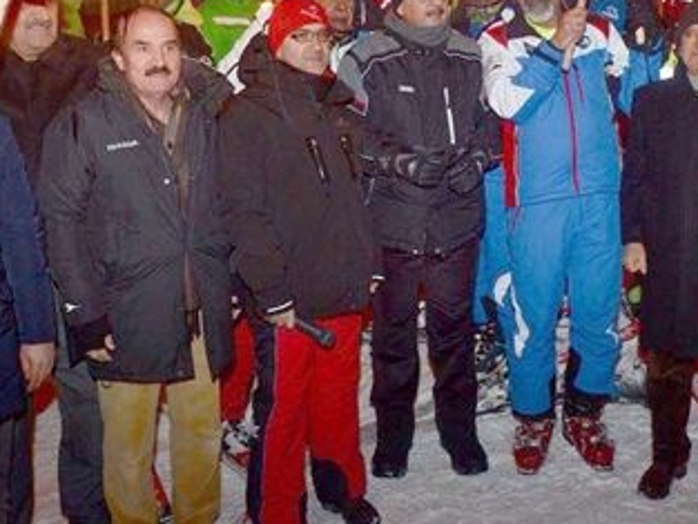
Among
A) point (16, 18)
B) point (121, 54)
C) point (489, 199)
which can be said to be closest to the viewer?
point (121, 54)

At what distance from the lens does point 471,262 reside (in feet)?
16.7

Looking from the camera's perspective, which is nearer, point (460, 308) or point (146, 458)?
point (146, 458)

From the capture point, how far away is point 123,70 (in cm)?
407

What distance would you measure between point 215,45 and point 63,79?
11.3 ft

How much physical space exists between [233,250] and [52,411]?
2.55 m

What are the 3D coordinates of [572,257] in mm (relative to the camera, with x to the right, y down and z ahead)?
(1157, -23, 5123)

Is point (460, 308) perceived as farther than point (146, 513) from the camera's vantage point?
Yes

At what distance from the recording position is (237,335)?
5.83 m

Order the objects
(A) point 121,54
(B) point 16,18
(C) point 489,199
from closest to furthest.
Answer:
(A) point 121,54 → (B) point 16,18 → (C) point 489,199

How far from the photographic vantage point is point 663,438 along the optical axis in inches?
190

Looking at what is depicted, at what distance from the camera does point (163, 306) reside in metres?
4.03

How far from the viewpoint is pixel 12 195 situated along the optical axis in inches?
150

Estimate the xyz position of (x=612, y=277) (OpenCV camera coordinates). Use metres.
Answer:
(1.36, 0.08, 5.09)

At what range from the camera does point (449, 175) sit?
490 centimetres

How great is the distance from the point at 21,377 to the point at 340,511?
1713 mm

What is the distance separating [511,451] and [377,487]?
81 cm

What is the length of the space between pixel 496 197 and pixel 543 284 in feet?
3.53

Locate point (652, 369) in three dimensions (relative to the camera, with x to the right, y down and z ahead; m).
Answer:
(1.49, 0.52, 4.85)

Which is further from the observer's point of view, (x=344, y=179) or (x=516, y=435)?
(x=516, y=435)

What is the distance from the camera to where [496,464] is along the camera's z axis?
17.3ft

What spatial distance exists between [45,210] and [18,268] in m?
0.27

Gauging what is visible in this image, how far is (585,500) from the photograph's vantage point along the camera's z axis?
15.8 feet
